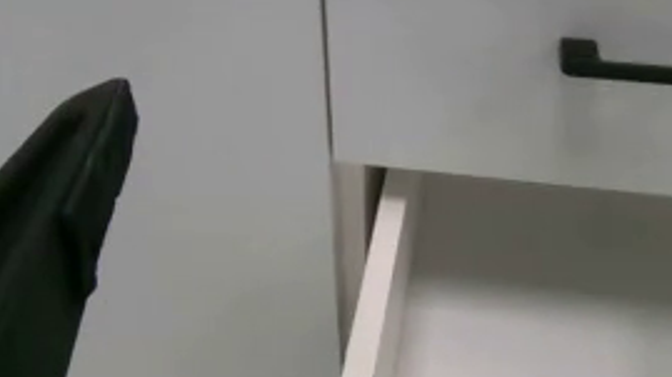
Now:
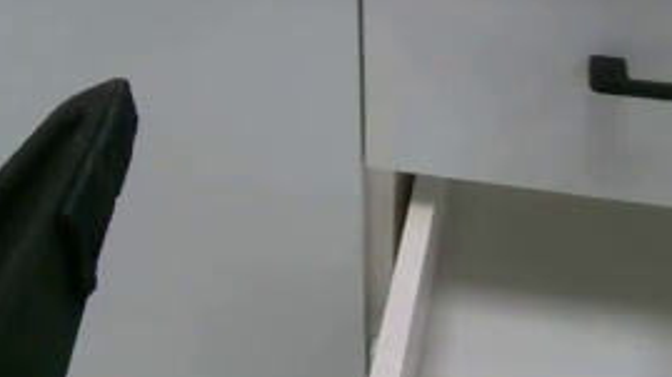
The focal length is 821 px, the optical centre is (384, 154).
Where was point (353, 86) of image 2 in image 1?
[318, 76]
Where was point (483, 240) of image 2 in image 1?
[459, 236]
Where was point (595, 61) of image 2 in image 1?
[566, 43]
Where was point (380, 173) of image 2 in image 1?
[349, 167]
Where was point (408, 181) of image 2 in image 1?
[378, 174]
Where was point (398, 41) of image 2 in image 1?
[363, 27]
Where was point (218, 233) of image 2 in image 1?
[185, 234]
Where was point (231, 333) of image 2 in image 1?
[202, 338]
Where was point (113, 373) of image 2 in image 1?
out of view
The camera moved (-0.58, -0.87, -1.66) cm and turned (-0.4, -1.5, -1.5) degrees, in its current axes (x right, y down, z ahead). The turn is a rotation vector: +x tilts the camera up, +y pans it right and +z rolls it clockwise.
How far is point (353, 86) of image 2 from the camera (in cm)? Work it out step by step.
Same point in image 1: (318, 76)
Lens distortion: small
Corrected for the turn = (318, 76) rotated by (0.4, 1.5, 1.5) degrees = (342, 69)
Disparity in y = 69 - 86 = -17 px
Pixels from centre = 69 - 154 = -85 px
Depth = (focal length * move down - pixels from centre * move ahead) / disparity = (821 * (-0.87) - (-85) * (-1.66)) / (-17) = (-714.27 - 141.1) / (-17) = -855.37 / (-17) = 50.3 cm
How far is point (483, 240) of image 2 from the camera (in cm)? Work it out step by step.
Same point in image 1: (459, 236)
Lens distortion: small
Corrected for the turn = (459, 236) rotated by (0.4, 1.5, 1.5) degrees = (479, 233)
Disparity in y = 233 - 240 = -7 px, too small to triangulate
Depth by eye ≈ 72.8 cm
